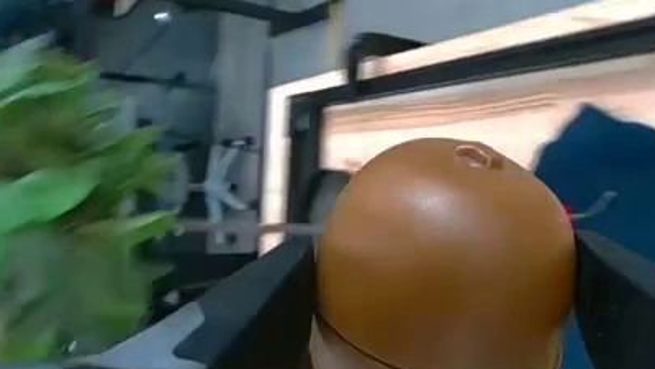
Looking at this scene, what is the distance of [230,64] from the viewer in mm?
3535

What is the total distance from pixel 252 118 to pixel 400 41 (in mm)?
2578

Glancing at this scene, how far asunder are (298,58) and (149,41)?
135.9cm

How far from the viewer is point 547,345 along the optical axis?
3.75 inches

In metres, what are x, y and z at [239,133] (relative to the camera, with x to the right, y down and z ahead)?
(-0.512, -0.307, 3.281)

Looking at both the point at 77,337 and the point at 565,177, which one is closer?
the point at 77,337

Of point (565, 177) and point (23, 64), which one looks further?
point (565, 177)

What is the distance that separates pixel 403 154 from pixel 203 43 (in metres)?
3.772

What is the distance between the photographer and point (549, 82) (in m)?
0.396

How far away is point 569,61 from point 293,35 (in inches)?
98.94

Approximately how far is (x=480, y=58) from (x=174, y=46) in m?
3.444

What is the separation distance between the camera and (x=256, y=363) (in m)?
0.076

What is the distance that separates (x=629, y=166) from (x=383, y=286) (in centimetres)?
30.4

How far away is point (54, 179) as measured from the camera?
0.284 metres

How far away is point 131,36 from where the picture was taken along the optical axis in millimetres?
3507

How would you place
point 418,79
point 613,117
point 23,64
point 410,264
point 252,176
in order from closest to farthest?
point 410,264 < point 23,64 < point 613,117 < point 418,79 < point 252,176

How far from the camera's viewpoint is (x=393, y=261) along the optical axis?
93 millimetres

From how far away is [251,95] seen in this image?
10.373 ft

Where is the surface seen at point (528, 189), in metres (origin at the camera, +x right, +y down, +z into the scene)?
(0.038, 0.001, 0.096)

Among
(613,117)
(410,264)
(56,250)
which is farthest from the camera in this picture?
(613,117)

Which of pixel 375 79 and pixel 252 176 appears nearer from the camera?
pixel 375 79

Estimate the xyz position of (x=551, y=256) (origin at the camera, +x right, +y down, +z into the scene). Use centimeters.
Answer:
(4.0, 1.3, 9.2)

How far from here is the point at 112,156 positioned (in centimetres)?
31.7
